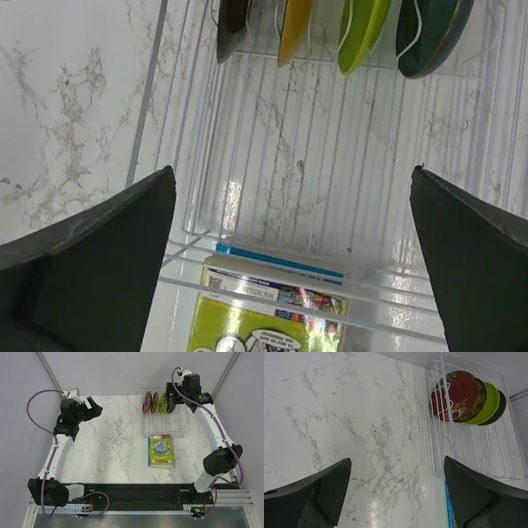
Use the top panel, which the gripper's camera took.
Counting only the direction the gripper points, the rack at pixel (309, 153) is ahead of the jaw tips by 17 centimeters.
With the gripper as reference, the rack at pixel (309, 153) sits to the right.
